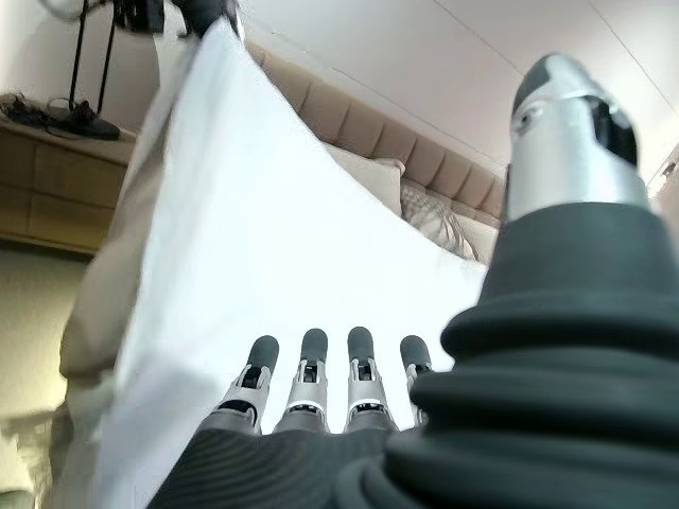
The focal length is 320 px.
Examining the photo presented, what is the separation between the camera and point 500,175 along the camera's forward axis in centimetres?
185.2

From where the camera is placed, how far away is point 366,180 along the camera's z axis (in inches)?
49.44

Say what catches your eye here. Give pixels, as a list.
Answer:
- duvet [264, 244]
